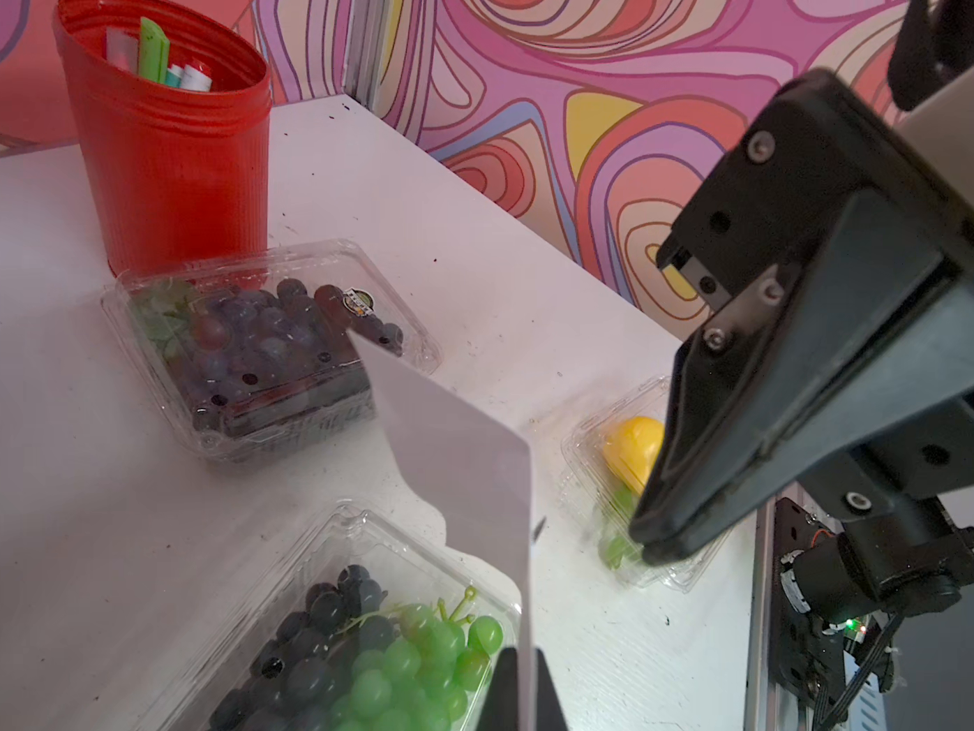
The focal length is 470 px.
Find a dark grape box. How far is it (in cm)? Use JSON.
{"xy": [232, 329], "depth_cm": 28.8}
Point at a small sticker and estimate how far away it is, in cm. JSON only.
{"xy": [358, 301], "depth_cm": 33.7}
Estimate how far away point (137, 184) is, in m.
0.29
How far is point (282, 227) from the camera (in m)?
0.45
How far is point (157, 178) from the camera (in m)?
0.29
